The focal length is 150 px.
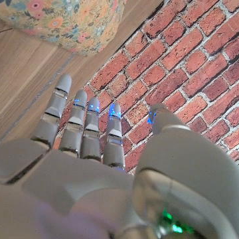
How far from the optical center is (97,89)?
2.138ft

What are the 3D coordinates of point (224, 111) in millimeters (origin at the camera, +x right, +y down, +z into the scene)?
(430, -31, 651)

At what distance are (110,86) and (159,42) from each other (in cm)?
25.8

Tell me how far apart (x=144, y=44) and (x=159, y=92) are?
19.3cm

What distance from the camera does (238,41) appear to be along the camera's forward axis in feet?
2.054

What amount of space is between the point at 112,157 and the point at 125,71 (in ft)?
1.888

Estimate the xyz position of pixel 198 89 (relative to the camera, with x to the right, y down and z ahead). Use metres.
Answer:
(0.320, -0.114, 0.642)

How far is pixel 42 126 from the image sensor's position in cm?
9.3

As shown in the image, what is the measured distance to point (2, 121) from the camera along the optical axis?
35.6cm

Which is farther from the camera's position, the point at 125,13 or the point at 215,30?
the point at 215,30

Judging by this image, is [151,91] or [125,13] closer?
[125,13]

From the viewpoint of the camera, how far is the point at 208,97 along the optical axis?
645mm

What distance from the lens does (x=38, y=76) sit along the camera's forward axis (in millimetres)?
335

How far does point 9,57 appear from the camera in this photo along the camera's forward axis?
231mm

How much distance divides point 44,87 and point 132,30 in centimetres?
40.9

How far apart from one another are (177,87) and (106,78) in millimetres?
300

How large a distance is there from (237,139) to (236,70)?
0.265 metres

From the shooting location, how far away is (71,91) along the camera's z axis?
22.92 inches

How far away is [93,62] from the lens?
531 millimetres

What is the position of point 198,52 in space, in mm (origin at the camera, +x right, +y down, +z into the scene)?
(314, -249, 631)

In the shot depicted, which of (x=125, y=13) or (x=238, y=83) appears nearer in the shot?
(x=125, y=13)
